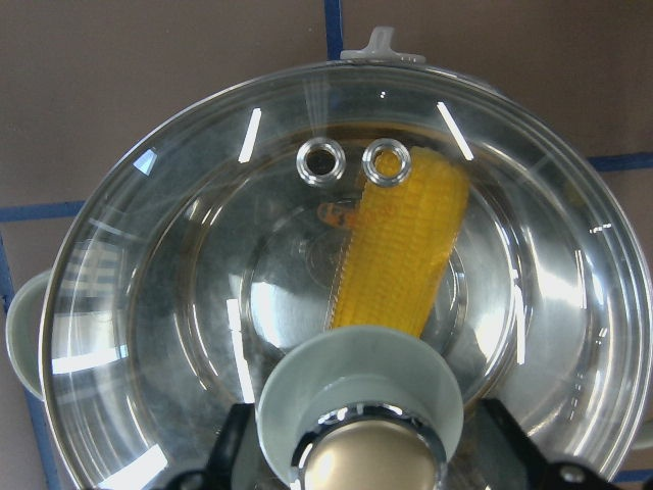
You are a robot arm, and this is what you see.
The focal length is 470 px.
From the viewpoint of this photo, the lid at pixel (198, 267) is 23 centimetres away.
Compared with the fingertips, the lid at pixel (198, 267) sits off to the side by 8 centimetres left.
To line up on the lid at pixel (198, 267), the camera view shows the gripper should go up.
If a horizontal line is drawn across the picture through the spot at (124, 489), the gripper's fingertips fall above it.
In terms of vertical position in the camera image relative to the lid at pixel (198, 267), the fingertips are further down.
